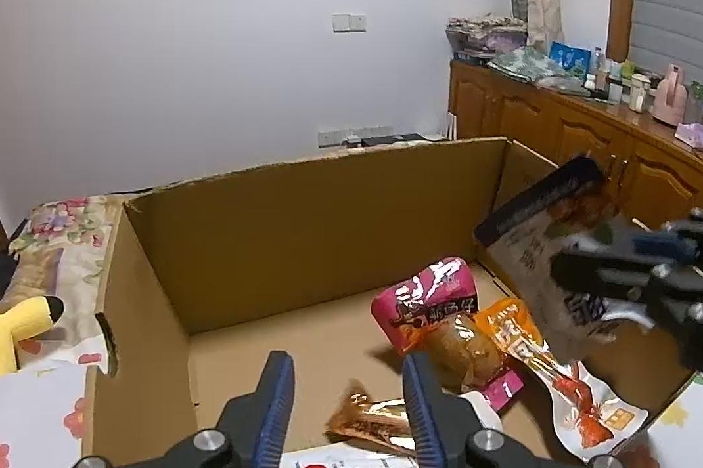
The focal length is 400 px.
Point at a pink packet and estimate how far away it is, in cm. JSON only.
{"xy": [430, 297], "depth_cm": 27.2}
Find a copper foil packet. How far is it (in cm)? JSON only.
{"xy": [369, 421], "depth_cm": 22.7}
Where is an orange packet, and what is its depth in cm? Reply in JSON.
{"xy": [518, 336], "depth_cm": 27.5}
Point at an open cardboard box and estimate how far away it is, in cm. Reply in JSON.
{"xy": [321, 216], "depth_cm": 28.8}
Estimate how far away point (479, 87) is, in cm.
183.3
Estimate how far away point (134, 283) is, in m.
0.205
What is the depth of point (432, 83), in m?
2.047
